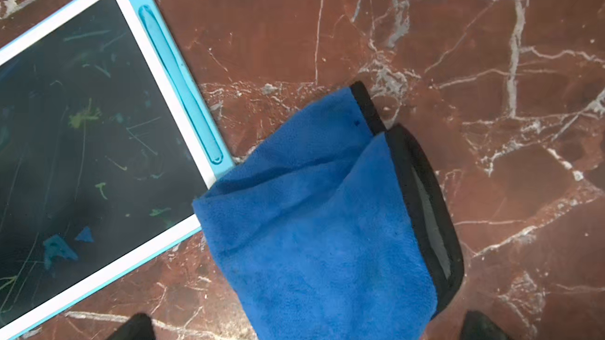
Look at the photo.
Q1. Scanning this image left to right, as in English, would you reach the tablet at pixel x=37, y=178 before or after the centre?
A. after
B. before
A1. B.

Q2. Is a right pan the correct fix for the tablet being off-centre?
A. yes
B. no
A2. B.

